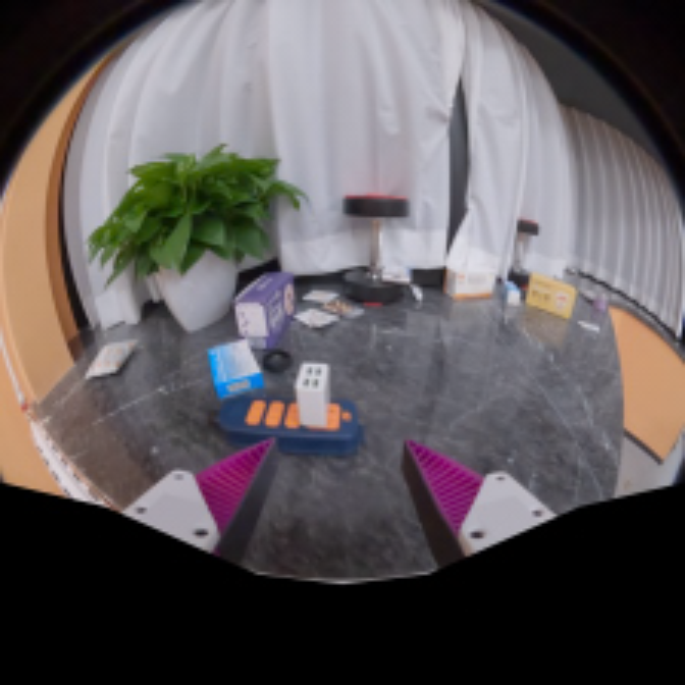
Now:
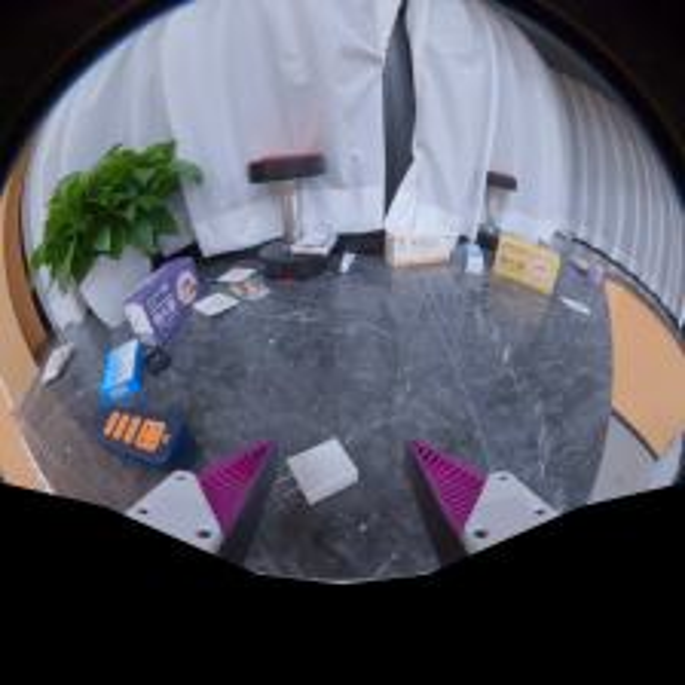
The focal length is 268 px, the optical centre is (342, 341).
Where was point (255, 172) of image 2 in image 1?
[350, 206]
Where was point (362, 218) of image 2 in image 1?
[429, 256]
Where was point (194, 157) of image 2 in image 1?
[292, 180]
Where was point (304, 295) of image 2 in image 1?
[395, 315]
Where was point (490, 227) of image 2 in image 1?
[517, 267]
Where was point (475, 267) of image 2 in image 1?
[513, 299]
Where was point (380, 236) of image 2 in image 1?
[441, 273]
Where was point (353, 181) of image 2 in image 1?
[423, 225]
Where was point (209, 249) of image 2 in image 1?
[291, 270]
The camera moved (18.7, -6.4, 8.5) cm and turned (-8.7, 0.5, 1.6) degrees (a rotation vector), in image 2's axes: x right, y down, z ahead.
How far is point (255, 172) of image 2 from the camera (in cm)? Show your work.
Same point in image 1: (350, 206)
Lens distortion: too large to triangulate
Depth ≈ 42.9 cm
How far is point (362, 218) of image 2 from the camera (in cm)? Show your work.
Same point in image 1: (429, 256)
Lens distortion: too large to triangulate
Depth ≈ 58.4 cm
